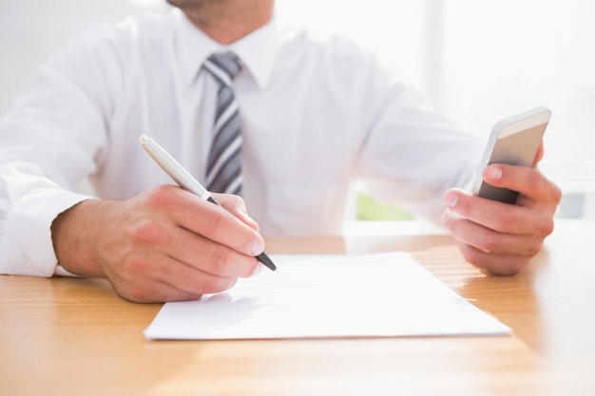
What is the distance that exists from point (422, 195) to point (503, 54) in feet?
4.77

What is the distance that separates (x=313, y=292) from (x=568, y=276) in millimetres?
374

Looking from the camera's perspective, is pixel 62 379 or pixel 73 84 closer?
pixel 62 379

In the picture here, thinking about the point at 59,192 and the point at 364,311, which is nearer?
the point at 364,311

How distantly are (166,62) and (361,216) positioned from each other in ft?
8.83

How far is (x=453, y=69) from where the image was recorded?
2.49m

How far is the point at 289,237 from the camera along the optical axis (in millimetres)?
1059

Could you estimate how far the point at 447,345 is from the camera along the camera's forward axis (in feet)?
1.61

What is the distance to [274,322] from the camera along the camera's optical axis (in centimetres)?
54

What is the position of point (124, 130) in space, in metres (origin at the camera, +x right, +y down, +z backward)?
(-0.39, -0.15, -1.29)

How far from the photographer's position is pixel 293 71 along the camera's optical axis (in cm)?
137

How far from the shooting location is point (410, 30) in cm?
247

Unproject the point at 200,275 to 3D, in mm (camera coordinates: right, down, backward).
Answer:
(-101, 81, -591)

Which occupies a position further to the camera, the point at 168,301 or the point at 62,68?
the point at 62,68

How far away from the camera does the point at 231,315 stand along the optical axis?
22.0 inches

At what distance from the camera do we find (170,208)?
59cm

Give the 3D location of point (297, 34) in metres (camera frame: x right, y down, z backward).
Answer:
(0.00, -0.41, -1.44)

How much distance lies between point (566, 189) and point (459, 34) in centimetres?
90

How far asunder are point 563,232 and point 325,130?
1.87 feet

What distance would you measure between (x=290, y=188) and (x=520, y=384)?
37.9 inches

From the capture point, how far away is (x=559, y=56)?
2.59 m

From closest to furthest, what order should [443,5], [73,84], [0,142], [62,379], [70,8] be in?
1. [62,379]
2. [0,142]
3. [73,84]
4. [70,8]
5. [443,5]

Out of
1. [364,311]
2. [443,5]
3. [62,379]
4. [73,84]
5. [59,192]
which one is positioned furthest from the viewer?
[443,5]
